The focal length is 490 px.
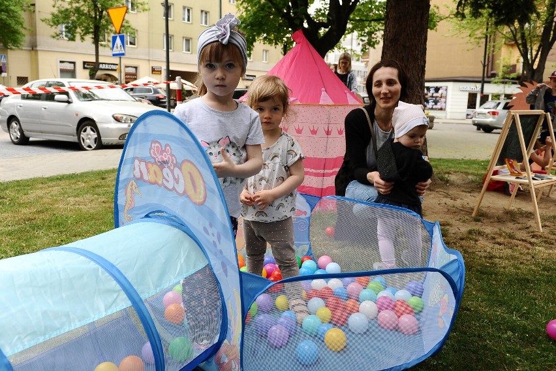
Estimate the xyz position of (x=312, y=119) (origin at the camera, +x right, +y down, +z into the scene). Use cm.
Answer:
(36, -68, 507)

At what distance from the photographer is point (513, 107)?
681 centimetres

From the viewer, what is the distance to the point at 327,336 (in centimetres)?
198

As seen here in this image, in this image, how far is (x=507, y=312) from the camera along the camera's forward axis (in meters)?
2.92

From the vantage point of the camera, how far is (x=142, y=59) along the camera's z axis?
34.6m

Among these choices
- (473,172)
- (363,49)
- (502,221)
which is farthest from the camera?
(363,49)

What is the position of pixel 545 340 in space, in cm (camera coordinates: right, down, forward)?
(143, 83, 261)

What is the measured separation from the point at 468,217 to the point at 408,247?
105 inches

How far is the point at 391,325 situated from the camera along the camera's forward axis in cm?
208

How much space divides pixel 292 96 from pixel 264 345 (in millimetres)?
3490

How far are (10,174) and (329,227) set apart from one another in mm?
5678

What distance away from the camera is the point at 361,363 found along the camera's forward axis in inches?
80.2

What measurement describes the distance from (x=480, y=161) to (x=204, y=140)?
8.84 metres

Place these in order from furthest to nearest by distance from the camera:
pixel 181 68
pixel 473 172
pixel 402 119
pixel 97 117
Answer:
pixel 181 68 → pixel 97 117 → pixel 473 172 → pixel 402 119

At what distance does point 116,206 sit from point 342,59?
5646 mm

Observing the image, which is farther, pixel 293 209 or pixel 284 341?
pixel 293 209

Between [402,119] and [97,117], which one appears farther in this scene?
[97,117]

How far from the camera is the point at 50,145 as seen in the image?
10.9 m

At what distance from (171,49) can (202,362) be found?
36.4 meters

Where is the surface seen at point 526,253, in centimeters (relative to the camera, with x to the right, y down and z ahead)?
(207, 57, 409)

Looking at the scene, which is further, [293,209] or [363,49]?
[363,49]

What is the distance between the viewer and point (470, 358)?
2.44 metres

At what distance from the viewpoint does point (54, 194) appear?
225 inches
